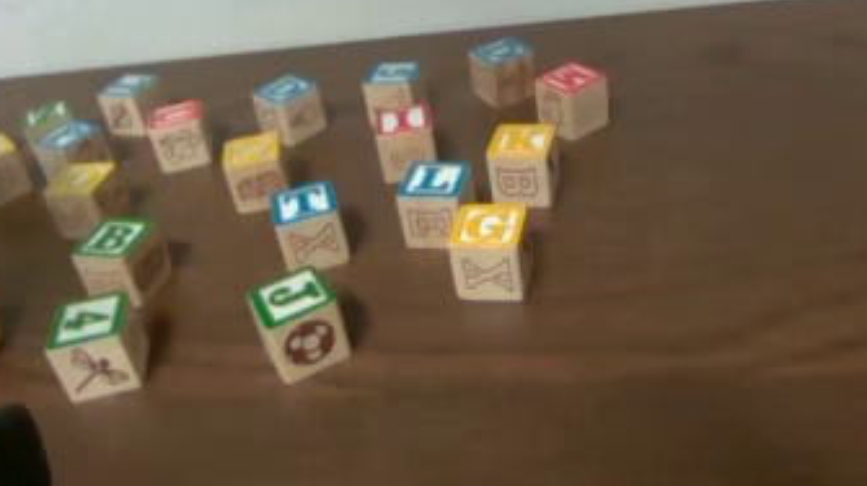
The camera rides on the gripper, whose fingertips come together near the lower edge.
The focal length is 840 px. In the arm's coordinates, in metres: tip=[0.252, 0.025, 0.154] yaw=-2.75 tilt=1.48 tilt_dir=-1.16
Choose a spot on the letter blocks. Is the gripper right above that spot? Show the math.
Letter blocks: at (301, 327)
Going straight down, the gripper lands: below the picture
Error right in the picture ≈ -0.081 m
Error up in the picture ≈ 0.188 m
Picture right, in the arm's axes = (cos(yaw), sin(yaw)) = (cos(-2.75), sin(-2.75)) = (-0.924, -0.382)
Picture up, in the arm's axes = (-sin(yaw), cos(yaw)) = (0.382, -0.924)
Move = error right × picture right + error up × picture up = -0.081 × (-0.924, -0.382) + 0.188 × (0.382, -0.924) = (0.147, -0.143) m
Target = tip + move = (0.252, 0.025) + (0.147, -0.143) = (0.399, -0.118) m
Length of the move = √(0.147² + (-0.143)²) = 0.205 m
Lined up (within 0.02 m)? 0.205 ≥ 0.02, so no
